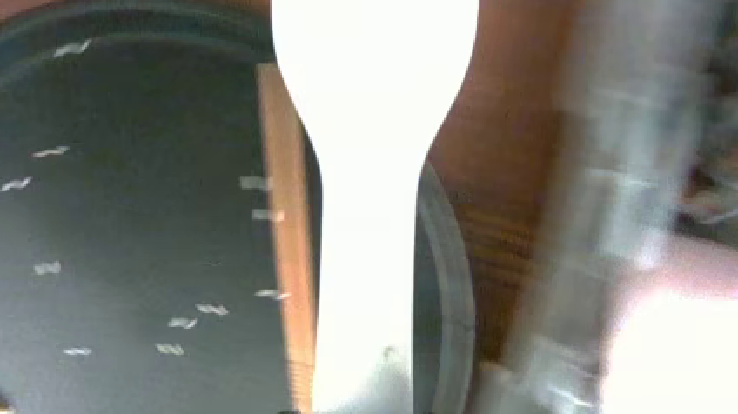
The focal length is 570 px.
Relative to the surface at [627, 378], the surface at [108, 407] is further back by 4.5 in.
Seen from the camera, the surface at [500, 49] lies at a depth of 12.7 in.
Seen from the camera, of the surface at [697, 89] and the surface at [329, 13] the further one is the surface at [697, 89].
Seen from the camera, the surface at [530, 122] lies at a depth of 12.7 in.
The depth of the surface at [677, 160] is 9.1 in.
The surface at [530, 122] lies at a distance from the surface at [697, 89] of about 3.9 in.
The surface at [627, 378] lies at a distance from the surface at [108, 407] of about 11.0 in.
